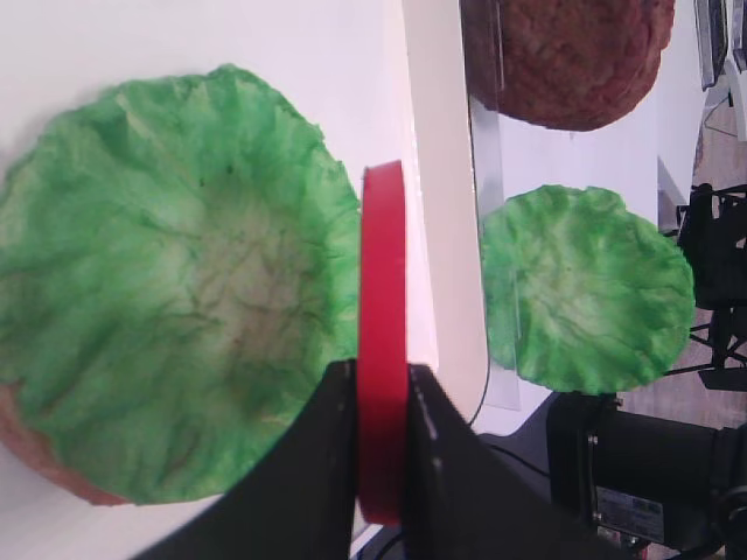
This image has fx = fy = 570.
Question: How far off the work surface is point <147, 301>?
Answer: Its height is 2.0 centimeters.

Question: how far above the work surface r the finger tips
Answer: The drop is 8.3 centimeters.

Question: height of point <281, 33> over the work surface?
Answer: Its height is 0.0 centimeters.

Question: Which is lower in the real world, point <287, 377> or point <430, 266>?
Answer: Point <430, 266> is lower.

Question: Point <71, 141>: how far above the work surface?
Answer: Its height is 2.3 centimeters.

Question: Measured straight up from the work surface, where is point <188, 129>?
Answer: Its height is 2.2 centimeters.

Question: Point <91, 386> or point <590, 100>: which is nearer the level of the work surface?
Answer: It's point <91, 386>.

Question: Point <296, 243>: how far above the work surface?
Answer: It's 2.2 centimeters up.

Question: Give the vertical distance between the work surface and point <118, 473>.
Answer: Its height is 2.2 centimeters.

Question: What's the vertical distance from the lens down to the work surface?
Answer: The camera is at 15.6 centimeters.

